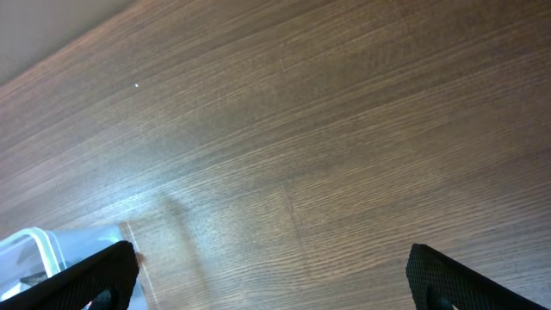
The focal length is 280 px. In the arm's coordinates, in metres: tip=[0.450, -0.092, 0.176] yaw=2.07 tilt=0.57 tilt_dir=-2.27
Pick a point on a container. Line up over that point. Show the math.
Container: pixel (23, 265)
Spot straight below the gripper: (317, 206)
Error right in the picture ≈ -0.365 m
Error up in the picture ≈ -0.082 m
Picture right, in the arm's axes = (cos(yaw), sin(yaw)) = (cos(2.07), sin(2.07)) = (-0.479, 0.878)
Picture up, in the arm's axes = (-sin(yaw), cos(yaw)) = (-0.878, -0.479)
Move = error right × picture right + error up × picture up = -0.365 × (-0.479, 0.878) + (-0.082) × (-0.878, -0.479) = (0.247, -0.281) m
Goal = tip + move = (0.450, -0.092) + (0.247, -0.281) = (0.697, -0.373) m
Length of the move = √(0.247² + (-0.281)²) = 0.374 m
Lined up already (within 0.02 m)? 0.374 ≥ 0.02, so no
